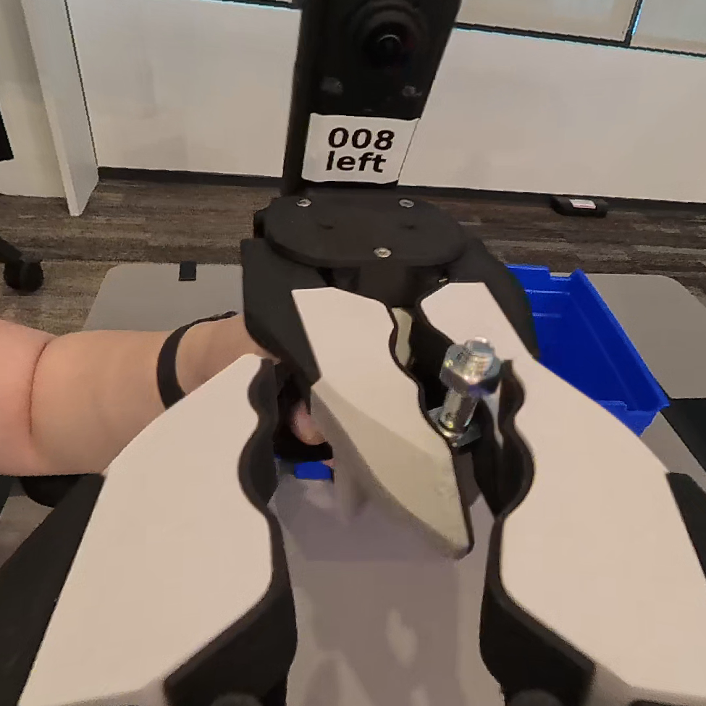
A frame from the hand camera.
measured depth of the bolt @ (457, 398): 14cm
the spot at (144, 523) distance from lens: 8cm
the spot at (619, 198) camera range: 319cm
